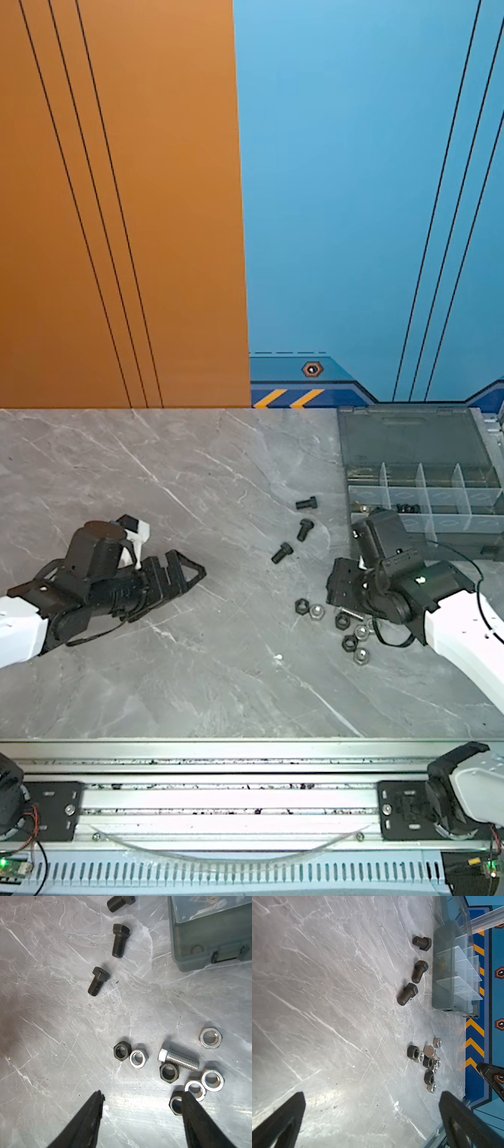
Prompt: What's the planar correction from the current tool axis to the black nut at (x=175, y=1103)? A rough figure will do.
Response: 5 cm right; 8 cm down.

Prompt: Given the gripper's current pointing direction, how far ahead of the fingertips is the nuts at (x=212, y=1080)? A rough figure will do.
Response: 6 cm.

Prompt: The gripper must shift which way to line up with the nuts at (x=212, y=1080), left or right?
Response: Right.

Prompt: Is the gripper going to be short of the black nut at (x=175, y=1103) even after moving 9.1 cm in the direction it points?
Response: No.

